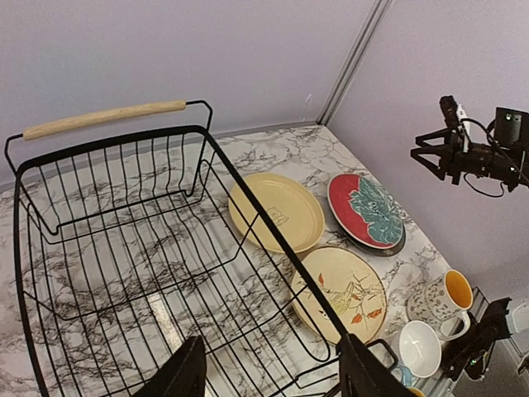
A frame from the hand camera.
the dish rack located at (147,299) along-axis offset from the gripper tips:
228 millimeters.
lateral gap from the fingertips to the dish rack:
189 millimeters left.
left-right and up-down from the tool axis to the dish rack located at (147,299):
189 millimeters left / 203 millimeters down.
